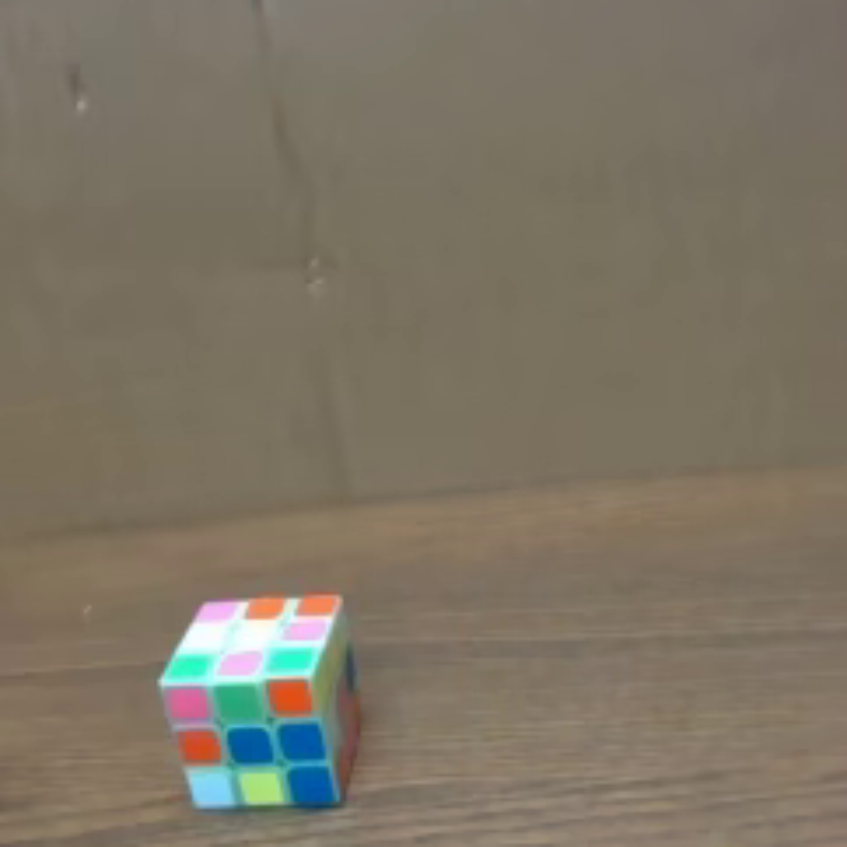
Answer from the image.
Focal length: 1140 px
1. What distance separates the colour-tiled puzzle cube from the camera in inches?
around 15.2 in
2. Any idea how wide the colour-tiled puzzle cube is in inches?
around 2.7 in
